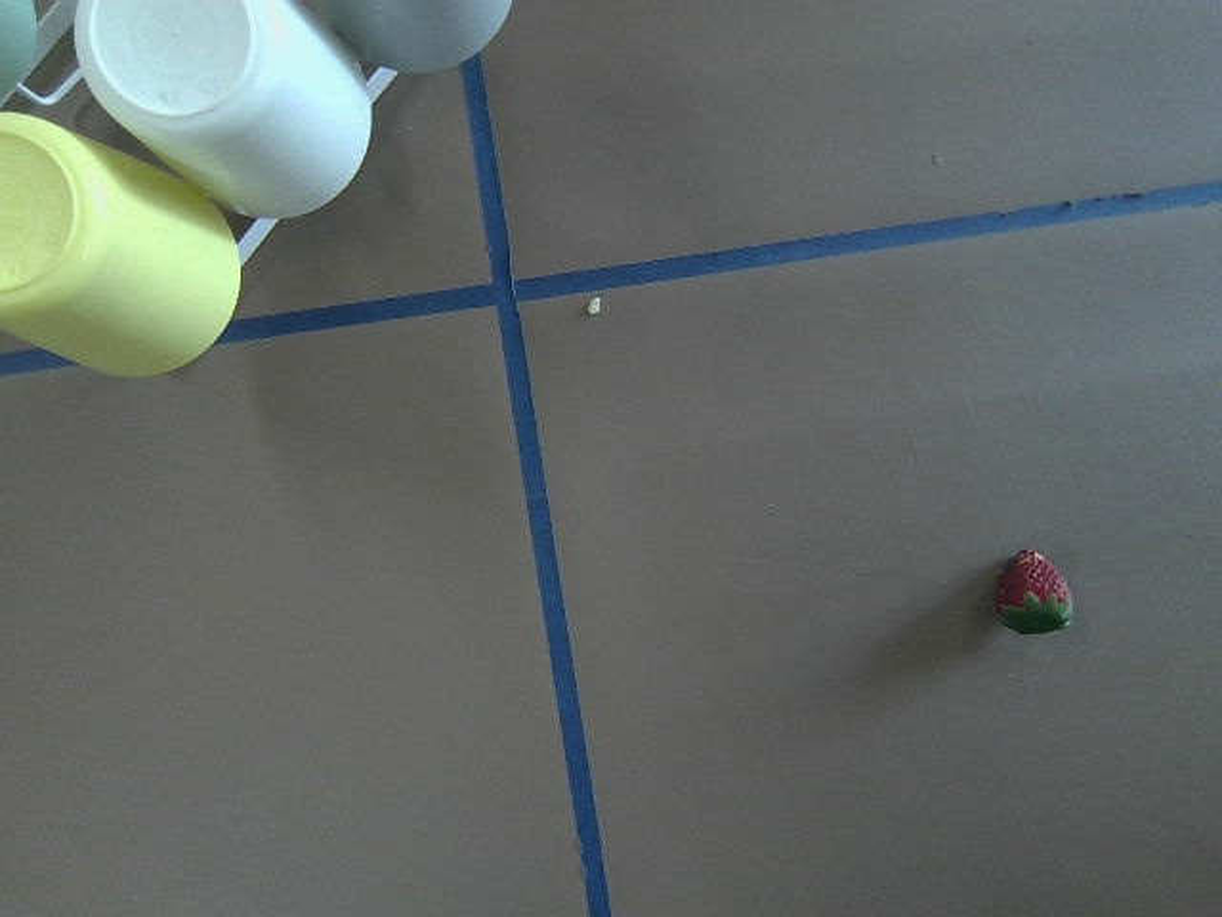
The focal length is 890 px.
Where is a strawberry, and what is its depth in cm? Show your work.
Location: (1033, 600)
Edges: (1033, 551), (1033, 633)
Span in pixels = 633 - 551 = 82 px
Physical span ≈ 3.6 cm
Depth = focal length · physical span / span in pixels = 890 · 3.6 / 82 = 39.1 cm
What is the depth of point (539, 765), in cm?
39.8
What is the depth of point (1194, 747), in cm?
41.2
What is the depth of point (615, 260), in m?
0.401
